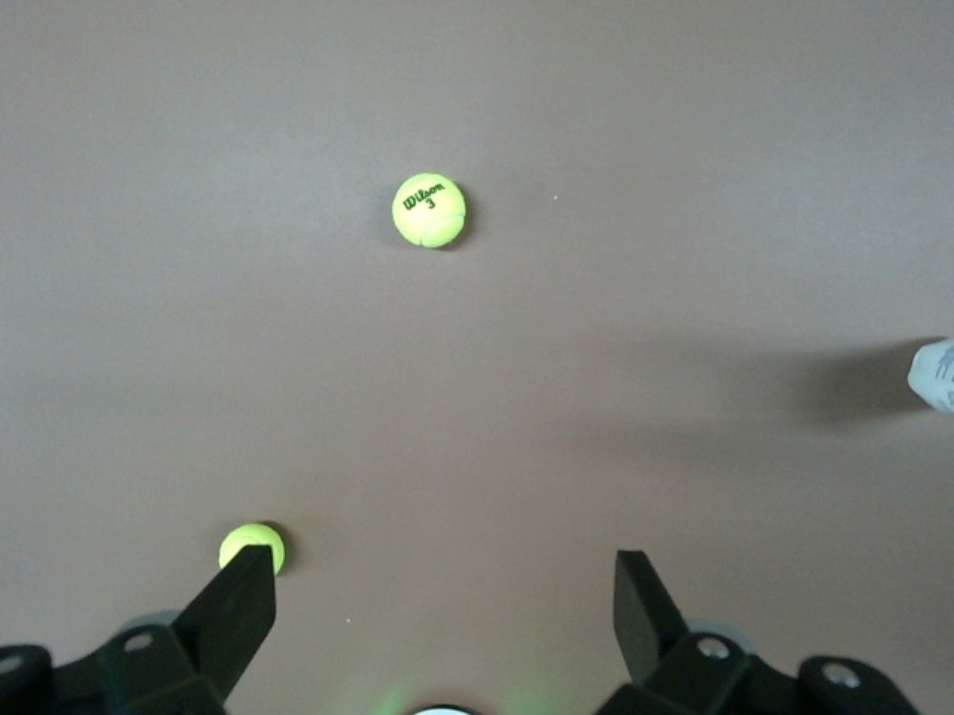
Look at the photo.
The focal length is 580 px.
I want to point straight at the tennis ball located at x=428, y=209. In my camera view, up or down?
up
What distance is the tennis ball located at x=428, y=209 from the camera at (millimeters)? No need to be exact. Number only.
526
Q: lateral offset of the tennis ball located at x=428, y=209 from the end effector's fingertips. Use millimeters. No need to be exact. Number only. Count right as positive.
-39
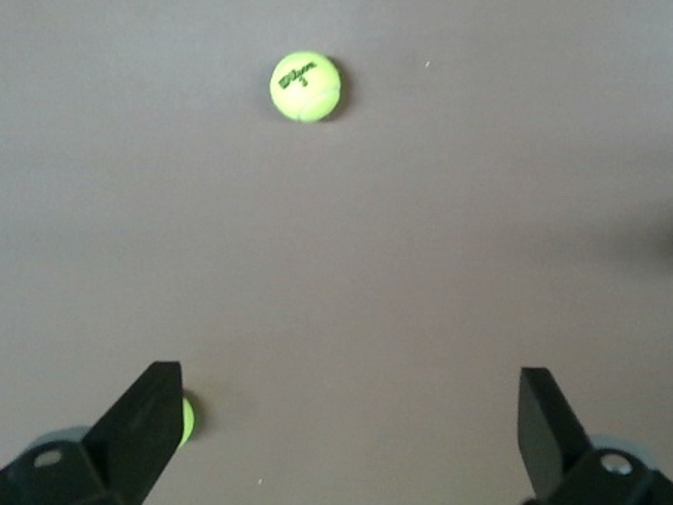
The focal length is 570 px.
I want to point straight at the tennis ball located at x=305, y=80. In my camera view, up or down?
up
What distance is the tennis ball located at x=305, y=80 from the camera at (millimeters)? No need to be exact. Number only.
543
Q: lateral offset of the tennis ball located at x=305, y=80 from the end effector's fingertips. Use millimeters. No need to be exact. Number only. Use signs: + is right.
-68
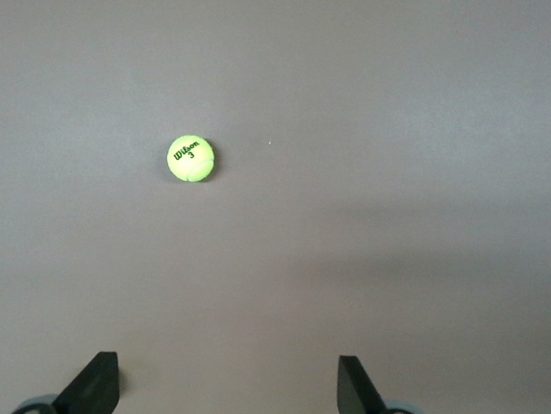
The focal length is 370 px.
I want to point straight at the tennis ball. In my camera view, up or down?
up
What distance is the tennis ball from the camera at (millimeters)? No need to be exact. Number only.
534
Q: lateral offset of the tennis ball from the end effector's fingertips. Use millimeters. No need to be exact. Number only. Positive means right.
-79
